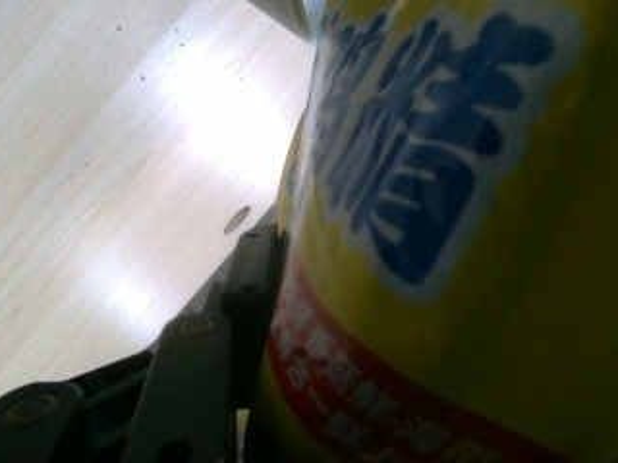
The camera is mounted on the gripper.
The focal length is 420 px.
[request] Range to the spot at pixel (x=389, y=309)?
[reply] 57 millimetres.
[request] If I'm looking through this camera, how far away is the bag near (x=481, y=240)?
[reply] 51 millimetres.
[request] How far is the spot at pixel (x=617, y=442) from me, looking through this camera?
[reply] 53 millimetres.
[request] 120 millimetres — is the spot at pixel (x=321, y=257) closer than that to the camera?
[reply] Yep.
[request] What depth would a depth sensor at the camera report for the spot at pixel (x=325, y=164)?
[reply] 70 millimetres.
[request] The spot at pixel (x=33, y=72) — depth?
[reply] 182 millimetres.
